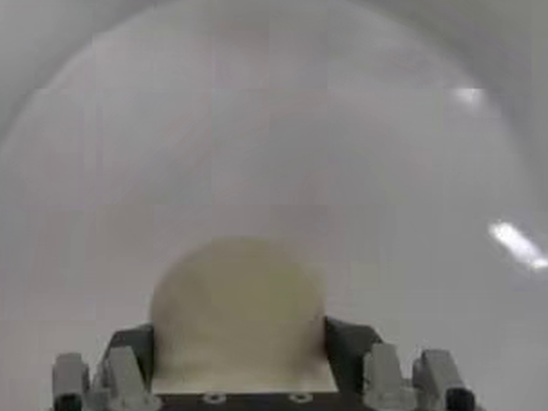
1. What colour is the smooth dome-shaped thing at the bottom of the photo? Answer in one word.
Beige
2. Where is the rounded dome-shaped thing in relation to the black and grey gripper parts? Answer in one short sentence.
It is between the left and right gripper parts.
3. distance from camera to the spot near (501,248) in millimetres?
353 millimetres
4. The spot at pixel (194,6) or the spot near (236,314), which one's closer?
the spot near (236,314)
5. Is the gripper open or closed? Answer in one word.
Open
